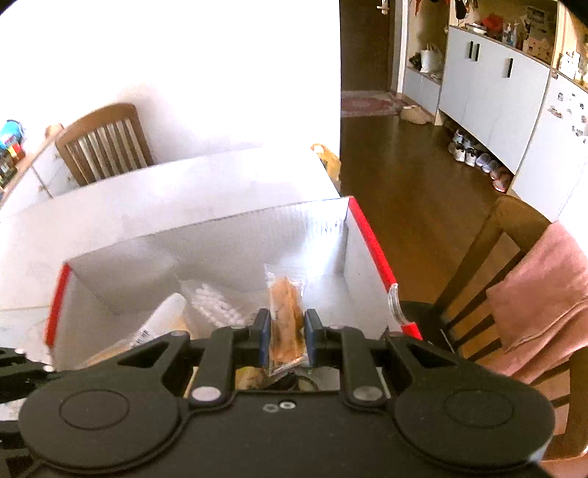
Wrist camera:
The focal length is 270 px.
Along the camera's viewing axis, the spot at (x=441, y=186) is 147.2cm out.
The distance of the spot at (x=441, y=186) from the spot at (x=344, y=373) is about 174.0cm.
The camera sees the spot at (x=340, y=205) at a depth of 21.7cm.
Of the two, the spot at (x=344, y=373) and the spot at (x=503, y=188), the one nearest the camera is the spot at (x=344, y=373).
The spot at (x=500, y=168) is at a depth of 140.8cm.
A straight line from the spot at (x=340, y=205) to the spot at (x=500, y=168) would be 192.9cm long.
